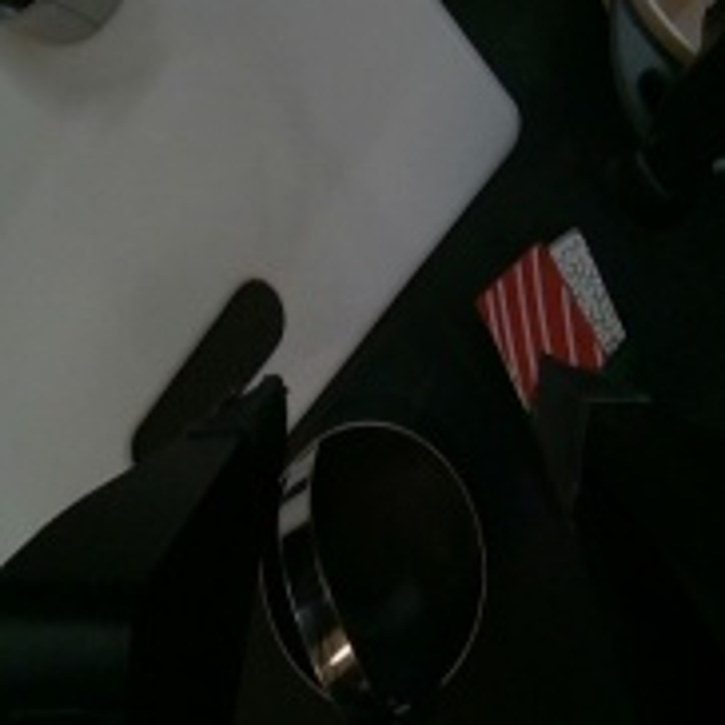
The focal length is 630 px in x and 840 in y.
<question>Out of pixel (404,149) and pixel (675,129), which one is the farther away? Reply in plain English.</question>
<answer>Pixel (404,149) is further.</answer>
<question>What depth does the camera see pixel (436,507) at? Roughly is fine. Reply in plain English.</question>
<answer>Maybe 23 cm.</answer>
<question>10 cm: is pixel (209,153) farther than that from the camera?</question>
<answer>yes</answer>
<question>What's the range from the camera to pixel (193,93)? Roughly is fine. Reply in plain English.</question>
<answer>Estimated at 23 cm.</answer>
<question>What's the depth to pixel (205,201)? Roughly is fine. Reply in plain English.</question>
<answer>About 23 cm.</answer>
<question>camera to pixel (460,229) distance pls
Roughly is fine. Reply in plain English.</question>
<answer>That's 22 cm.</answer>
<question>How far is pixel (436,507) to pixel (460,229)? Roughly is fine. Reply in plain English.</question>
<answer>That's roughly 8 cm.</answer>
